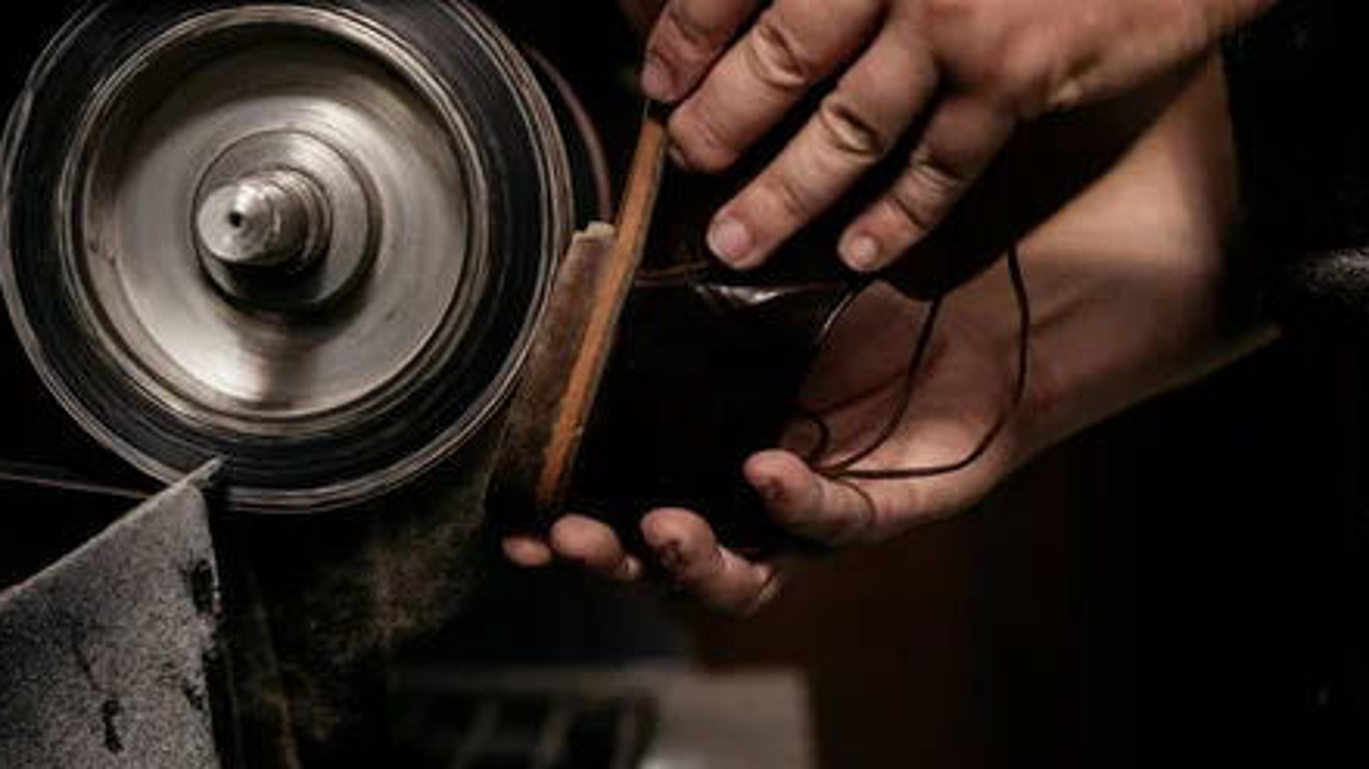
The circular metal disc near (281, 222) appears at a camera distance of 91.7 cm.
